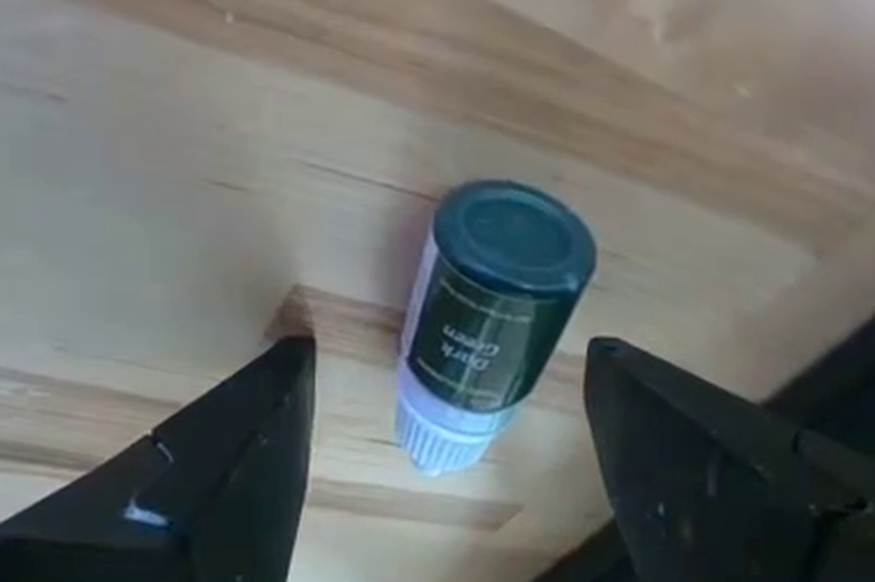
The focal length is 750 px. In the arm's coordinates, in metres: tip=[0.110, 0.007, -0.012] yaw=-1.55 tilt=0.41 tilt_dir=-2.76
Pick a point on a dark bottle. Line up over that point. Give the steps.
Dark bottle: pixel (483, 320)
Where the gripper would land: (467, 380)
Error right in the picture ≈ -0.002 m
Error up in the picture ≈ 0.026 m
Picture right, in the arm's axes = (cos(yaw), sin(yaw)) = (cos(-1.55), sin(-1.55)) = (0.021, -1.000)
Picture up, in the arm's axes = (-sin(yaw), cos(yaw)) = (1.000, 0.021)
Move = error right × picture right + error up × picture up = -0.002 × (0.021, -1.000) + 0.026 × (1.000, 0.021) = (0.026, 0.003) m
Goal = tip + move = (0.110, 0.007) + (0.026, 0.003) = (0.136, 0.010) m
Distance to move = √(0.026² + 0.003²) = 0.026 m
Already lined up (within 0.02 m)? 0.026 ≥ 0.02, so no
